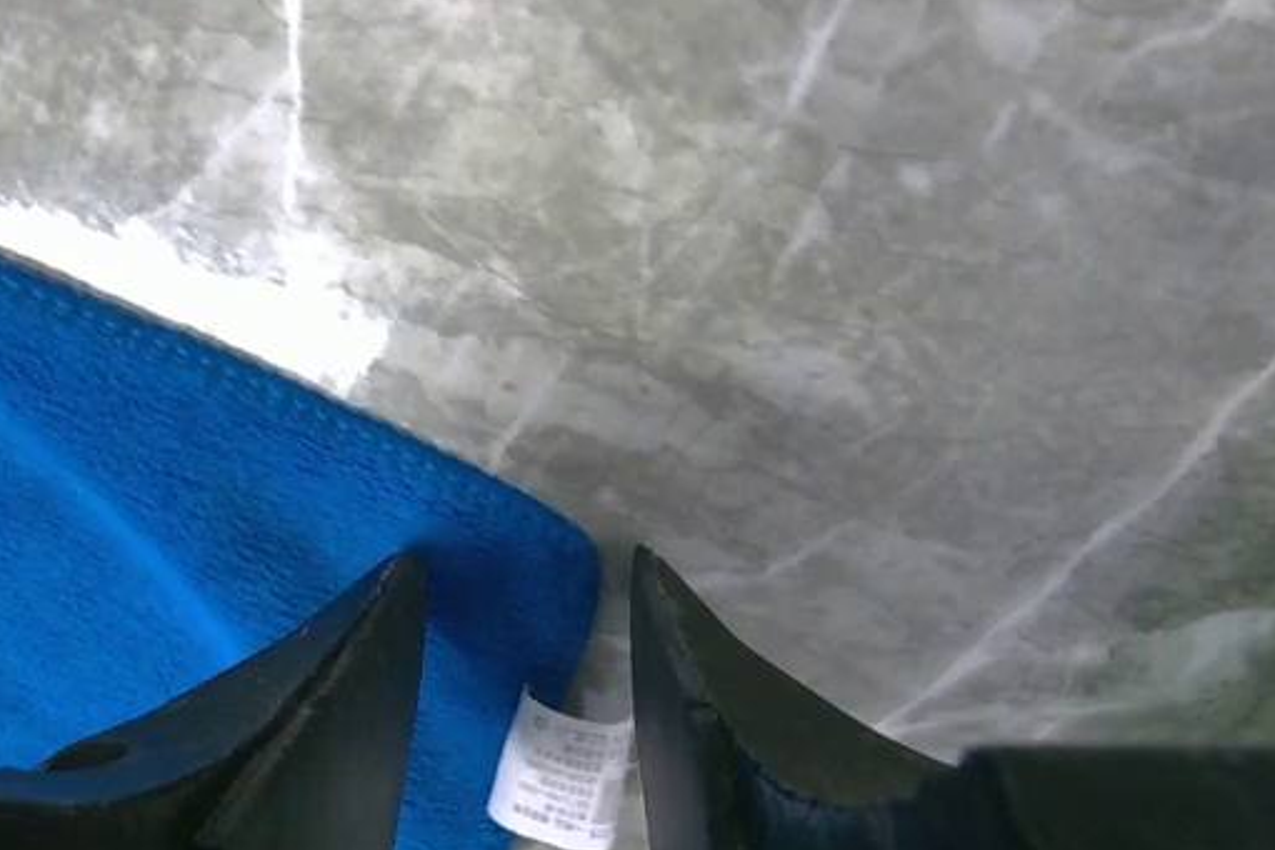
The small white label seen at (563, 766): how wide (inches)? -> 0.8 in.
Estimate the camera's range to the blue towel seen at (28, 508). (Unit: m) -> 0.154 m.
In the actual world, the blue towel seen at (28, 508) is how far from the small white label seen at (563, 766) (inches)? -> 3.7 in.
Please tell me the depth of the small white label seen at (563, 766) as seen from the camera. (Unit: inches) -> 6.2 in.
